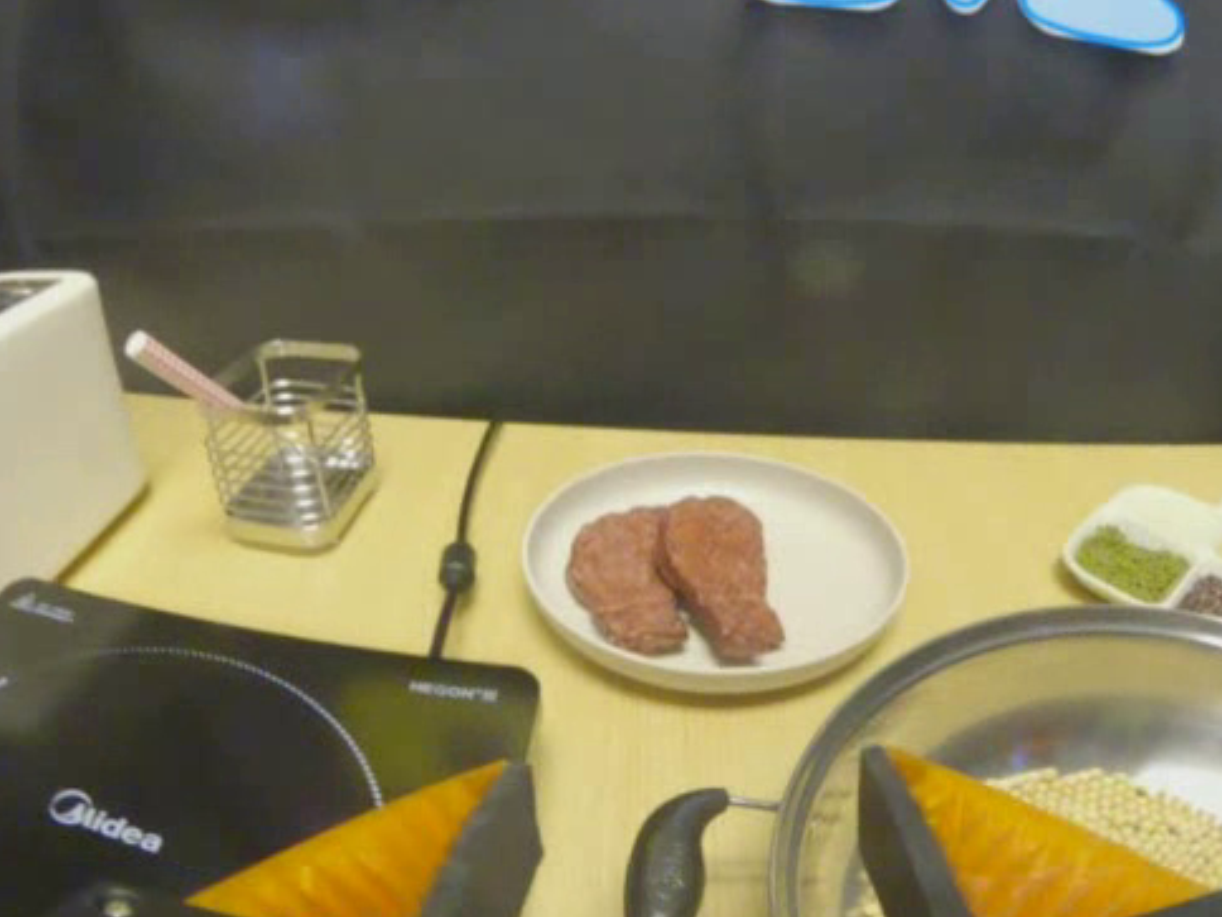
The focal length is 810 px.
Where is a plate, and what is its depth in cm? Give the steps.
Position in the image: (834, 546)
Edges: (526, 573), (905, 573)
Size in pixels = 905 − 526 = 379 px
Real size ≈ 21.4 cm
Depth = focal length × real size / size in pixels = 810 × 21.4 / 379 = 45.7 cm
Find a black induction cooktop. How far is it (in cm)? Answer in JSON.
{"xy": [127, 743], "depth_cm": 21.5}
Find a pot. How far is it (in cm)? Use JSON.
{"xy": [1203, 706], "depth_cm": 28.6}
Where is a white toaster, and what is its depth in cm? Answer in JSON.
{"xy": [13, 407], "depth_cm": 32.9}
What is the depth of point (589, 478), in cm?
50.2
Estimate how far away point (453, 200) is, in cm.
58.0
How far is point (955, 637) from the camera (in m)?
0.294
